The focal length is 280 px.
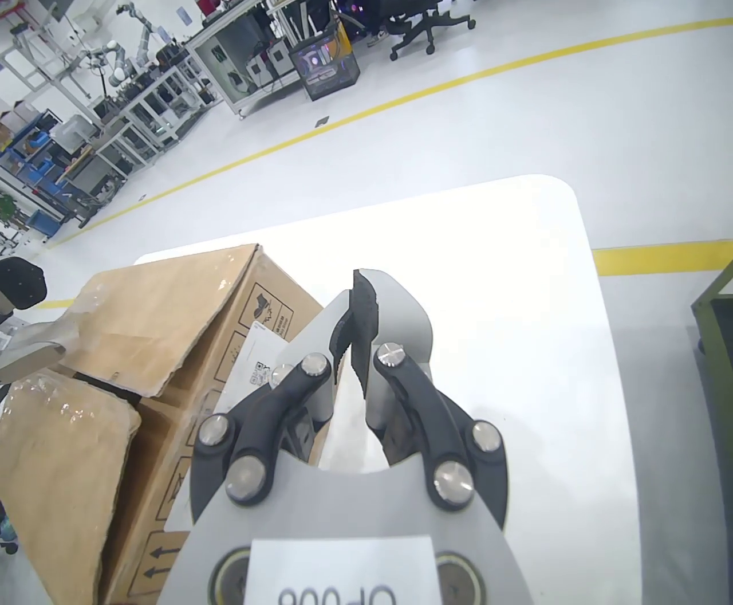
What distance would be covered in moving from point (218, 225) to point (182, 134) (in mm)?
3319

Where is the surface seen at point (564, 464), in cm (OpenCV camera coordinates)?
(15.0, 12.4, 18.3)

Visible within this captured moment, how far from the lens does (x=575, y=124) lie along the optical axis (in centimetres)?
109.1

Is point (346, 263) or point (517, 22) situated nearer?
point (346, 263)

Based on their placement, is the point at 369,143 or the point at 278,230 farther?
the point at 369,143

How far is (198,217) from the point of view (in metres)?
2.281

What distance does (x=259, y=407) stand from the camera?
7.2 cm

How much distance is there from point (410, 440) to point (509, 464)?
0.186m

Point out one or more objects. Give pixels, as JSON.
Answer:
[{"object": "glowing glass-sided case", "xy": [326, 69]}]

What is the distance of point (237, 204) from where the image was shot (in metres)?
2.079

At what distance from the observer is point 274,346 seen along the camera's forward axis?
0.214 metres

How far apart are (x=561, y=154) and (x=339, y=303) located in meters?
1.373

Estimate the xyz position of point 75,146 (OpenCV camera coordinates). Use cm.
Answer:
(-410.9, -213.5, 375.7)

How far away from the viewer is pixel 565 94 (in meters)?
1.199

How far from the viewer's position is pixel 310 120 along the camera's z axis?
90.38 inches

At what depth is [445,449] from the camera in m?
0.062

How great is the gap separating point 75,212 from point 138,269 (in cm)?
566.8

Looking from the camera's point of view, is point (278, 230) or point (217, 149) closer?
point (278, 230)
